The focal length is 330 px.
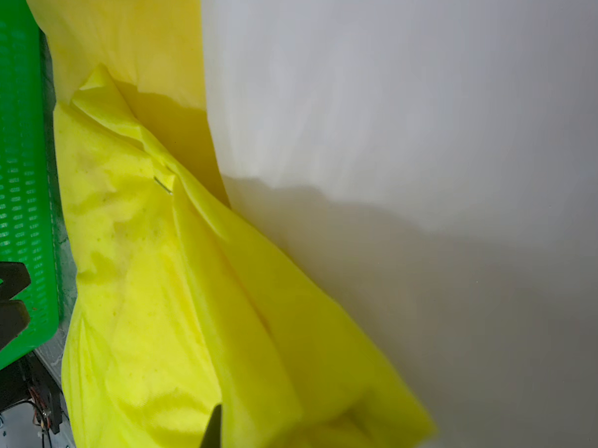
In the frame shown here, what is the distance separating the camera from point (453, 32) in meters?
0.094

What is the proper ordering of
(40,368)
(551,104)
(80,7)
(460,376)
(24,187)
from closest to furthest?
(551,104) → (460,376) → (80,7) → (24,187) → (40,368)

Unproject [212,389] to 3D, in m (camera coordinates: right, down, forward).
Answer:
(-0.033, 0.058, 0.120)

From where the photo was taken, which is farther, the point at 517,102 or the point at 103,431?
the point at 103,431

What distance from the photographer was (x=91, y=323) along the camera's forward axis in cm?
16.6

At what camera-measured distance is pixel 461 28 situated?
9.3 cm

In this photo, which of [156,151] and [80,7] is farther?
[80,7]

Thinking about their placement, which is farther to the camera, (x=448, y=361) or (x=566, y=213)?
(x=448, y=361)

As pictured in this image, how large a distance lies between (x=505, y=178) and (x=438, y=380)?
0.063 metres

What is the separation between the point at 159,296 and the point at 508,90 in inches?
5.06

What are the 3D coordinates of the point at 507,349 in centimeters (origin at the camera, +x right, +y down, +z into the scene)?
(5.8, 3.3, 10.3)

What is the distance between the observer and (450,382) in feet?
0.372

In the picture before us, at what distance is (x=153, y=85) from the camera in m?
0.126

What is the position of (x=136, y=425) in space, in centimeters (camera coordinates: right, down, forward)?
(-7.6, 8.8, 14.3)

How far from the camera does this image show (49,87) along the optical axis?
234 millimetres

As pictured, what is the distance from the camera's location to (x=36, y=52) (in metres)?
0.221

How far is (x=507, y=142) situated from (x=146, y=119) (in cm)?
12.2

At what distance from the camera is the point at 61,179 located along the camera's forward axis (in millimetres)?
171

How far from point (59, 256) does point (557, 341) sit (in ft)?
1.127

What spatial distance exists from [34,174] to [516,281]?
0.313 meters

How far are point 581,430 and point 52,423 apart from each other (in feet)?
1.690

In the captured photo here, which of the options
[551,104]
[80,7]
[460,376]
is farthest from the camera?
[80,7]

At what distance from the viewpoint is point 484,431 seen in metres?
0.111
